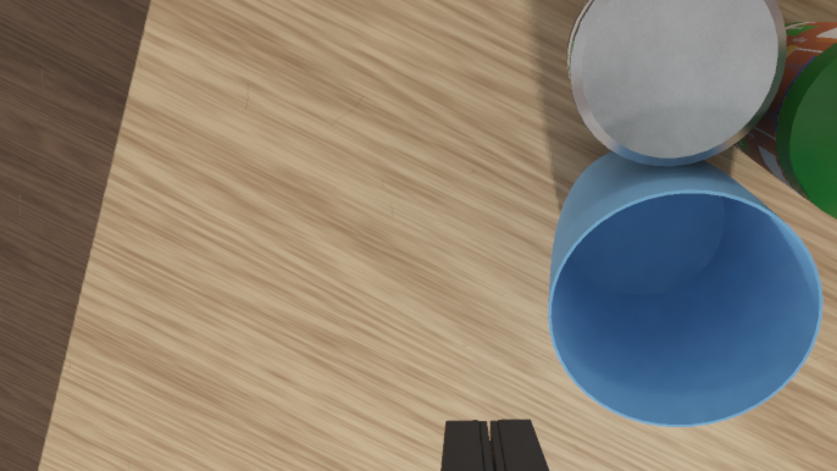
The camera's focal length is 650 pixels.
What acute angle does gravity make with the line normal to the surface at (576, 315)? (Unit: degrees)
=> 88
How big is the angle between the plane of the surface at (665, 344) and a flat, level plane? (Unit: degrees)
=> 88
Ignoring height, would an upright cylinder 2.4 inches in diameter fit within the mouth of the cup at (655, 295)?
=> Yes.
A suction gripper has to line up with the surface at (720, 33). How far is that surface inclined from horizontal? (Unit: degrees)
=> 0
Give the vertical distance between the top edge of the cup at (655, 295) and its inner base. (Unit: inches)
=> 4.7
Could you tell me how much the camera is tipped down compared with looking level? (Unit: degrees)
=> 68
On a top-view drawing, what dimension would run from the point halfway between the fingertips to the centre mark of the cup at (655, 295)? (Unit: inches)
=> 2.5
